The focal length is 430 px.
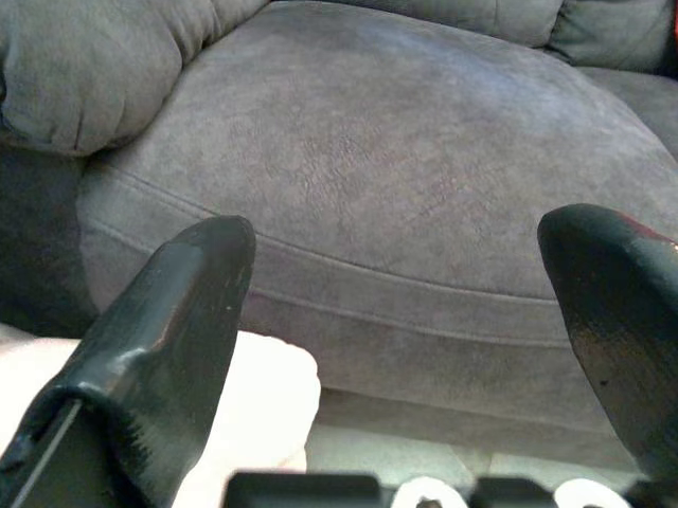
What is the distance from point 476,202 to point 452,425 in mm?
257

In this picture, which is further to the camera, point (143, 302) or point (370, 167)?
point (370, 167)

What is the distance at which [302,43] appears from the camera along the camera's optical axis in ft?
1.34

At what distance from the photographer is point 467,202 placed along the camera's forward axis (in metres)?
0.31

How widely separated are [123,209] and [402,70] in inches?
10.43

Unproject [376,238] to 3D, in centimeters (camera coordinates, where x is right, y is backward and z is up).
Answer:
(2.6, -29.6, 0.2)

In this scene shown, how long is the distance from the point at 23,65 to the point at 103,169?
0.08 meters

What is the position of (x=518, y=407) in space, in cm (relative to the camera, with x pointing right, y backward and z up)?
(16.1, -38.0, -15.1)

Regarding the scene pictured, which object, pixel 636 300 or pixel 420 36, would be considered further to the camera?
pixel 420 36

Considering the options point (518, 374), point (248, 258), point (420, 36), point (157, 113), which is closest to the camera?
point (248, 258)

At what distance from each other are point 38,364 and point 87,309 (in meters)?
0.06

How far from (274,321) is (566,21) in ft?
2.29

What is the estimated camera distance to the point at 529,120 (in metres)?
0.37

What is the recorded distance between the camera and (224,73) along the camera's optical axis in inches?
13.76

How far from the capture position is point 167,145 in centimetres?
29.2

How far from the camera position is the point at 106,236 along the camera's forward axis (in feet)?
0.94

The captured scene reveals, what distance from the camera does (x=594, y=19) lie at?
68.3cm

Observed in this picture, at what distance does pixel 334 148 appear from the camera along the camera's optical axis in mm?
311

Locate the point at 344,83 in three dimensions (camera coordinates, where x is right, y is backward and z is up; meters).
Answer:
(0.004, -0.357, 0.133)

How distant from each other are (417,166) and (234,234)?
9.71 inches

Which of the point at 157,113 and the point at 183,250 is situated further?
the point at 157,113

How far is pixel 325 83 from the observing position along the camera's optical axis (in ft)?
1.16

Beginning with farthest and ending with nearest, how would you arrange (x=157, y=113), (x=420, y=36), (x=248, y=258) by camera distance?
(x=420, y=36)
(x=157, y=113)
(x=248, y=258)
